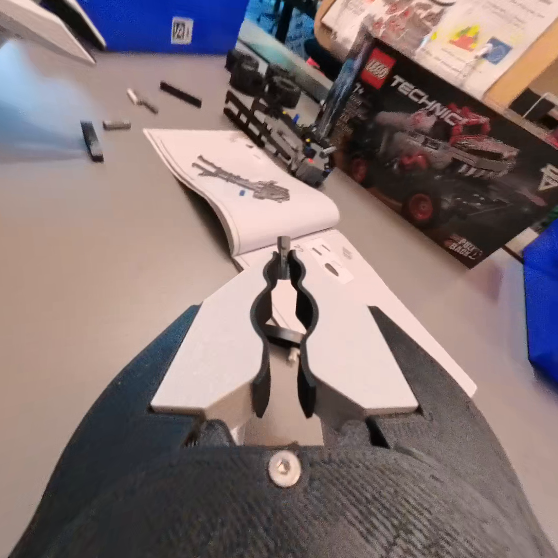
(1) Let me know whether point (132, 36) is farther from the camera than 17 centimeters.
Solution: Yes
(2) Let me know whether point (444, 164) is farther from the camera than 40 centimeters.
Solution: No
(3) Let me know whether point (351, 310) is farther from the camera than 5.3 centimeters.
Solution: Yes
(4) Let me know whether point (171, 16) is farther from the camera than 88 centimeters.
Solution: No
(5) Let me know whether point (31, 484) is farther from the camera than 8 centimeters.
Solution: Yes
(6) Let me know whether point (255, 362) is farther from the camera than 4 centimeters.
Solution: Yes
